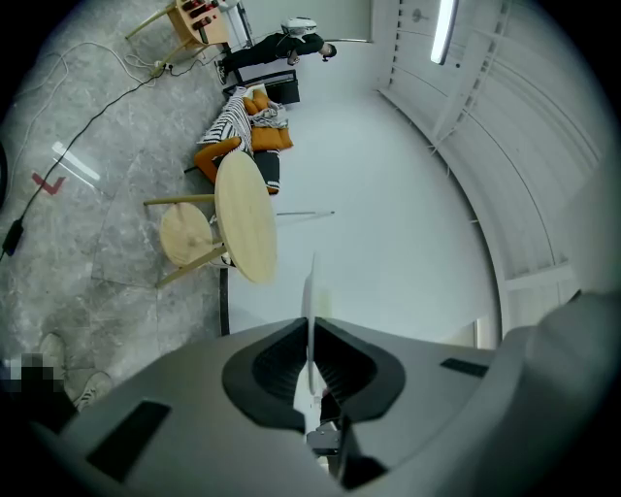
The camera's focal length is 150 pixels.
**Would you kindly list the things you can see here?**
I can see a round wooden table, a round stool, a sofa with orange cushions and a striped throw, a person in dark clothes, cables on the grey floor, a ceiling light and a gripper.

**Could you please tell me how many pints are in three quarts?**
Six pints.

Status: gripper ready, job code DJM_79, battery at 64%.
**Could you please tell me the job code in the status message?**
The job code is DJM_79.

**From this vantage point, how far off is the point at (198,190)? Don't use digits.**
One hundred one centimetres

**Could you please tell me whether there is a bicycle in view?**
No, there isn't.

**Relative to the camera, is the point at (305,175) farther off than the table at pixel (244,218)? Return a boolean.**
True

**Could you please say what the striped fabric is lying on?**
The sofa.

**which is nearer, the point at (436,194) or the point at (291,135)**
The point at (436,194)

